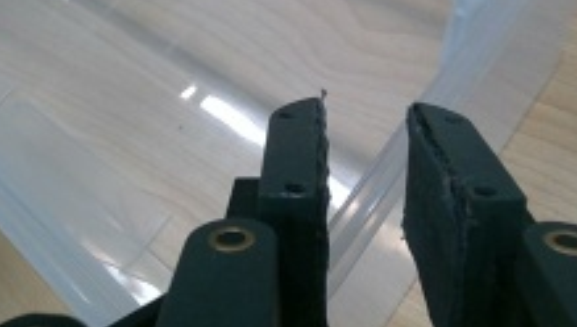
The estimated depth of the spot at <483, 30> from the camera is 11.7 cm.
Of the spot at <256, 164> and the spot at <488, 325>, the one farther from the camera is the spot at <256, 164>.
The real-world distance between the spot at <483, 30> and the spot at <312, 217> is approximately 6.5 cm.
The spot at <6, 83> sits 29.5 cm from the camera.
The direct distance between the spot at <6, 83> and the spot at <488, 325> works out to 28.2 cm.
